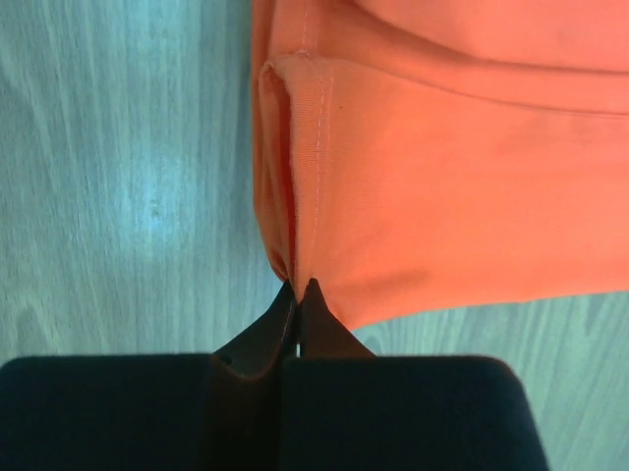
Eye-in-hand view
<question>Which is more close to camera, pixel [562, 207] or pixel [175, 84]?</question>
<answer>Pixel [175, 84]</answer>
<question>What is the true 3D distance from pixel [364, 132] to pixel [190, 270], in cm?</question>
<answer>10.1 cm</answer>
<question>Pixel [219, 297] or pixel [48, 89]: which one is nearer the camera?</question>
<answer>Pixel [48, 89]</answer>
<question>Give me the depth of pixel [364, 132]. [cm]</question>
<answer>16.5 cm</answer>
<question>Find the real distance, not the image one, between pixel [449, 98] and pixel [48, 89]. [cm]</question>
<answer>16.3 cm</answer>
